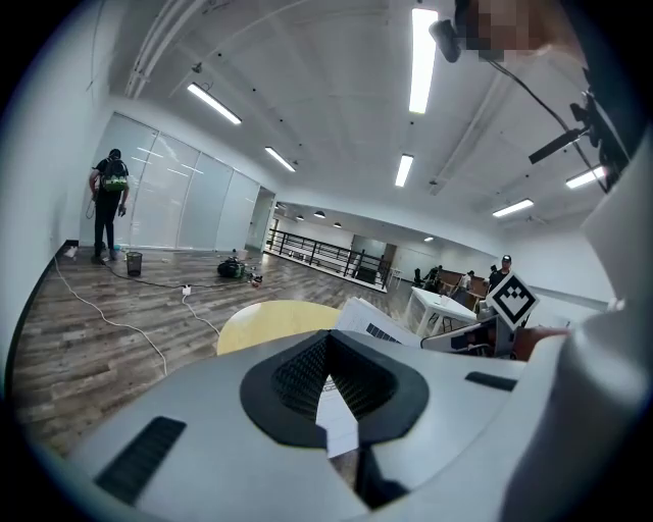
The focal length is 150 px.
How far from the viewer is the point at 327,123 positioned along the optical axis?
9.499 ft

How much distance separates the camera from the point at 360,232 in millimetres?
5519

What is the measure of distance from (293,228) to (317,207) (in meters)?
1.57

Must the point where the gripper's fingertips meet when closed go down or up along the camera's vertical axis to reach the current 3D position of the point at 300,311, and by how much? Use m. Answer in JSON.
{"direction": "down", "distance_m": 0.169}

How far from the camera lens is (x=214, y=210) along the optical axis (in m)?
3.44

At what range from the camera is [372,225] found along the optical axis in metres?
5.36

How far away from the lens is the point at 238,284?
2270mm

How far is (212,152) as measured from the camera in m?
2.79

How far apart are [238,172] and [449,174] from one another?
5.56m

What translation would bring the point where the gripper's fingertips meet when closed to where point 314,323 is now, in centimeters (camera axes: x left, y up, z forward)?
(5.5, -19.4, 44.2)

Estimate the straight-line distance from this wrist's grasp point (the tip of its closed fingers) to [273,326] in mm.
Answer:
425

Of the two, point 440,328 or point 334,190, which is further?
point 334,190

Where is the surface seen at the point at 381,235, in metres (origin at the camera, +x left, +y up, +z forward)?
(-1.919, 0.826, 5.321)

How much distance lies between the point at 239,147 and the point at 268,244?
11.674 feet

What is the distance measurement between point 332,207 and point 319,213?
0.86 meters

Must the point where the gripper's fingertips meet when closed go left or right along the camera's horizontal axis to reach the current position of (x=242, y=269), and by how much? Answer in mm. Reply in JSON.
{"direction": "left", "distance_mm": 1473}

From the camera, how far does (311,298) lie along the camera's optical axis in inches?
104.53

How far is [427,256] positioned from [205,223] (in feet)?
22.72

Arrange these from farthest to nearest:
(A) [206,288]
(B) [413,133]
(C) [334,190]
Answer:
1. (C) [334,190]
2. (B) [413,133]
3. (A) [206,288]

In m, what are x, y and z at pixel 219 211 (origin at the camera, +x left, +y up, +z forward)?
(2.892, 1.256, 3.591)

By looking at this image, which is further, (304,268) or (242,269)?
(304,268)

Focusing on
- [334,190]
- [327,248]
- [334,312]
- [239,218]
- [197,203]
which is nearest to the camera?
[334,312]

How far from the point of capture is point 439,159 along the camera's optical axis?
2719mm

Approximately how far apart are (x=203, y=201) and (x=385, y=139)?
4.52 m

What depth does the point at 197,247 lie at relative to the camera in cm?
326.7

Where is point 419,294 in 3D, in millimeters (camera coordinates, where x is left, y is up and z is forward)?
(-1054, -413, 1587)

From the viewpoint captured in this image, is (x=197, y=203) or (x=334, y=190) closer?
(x=197, y=203)
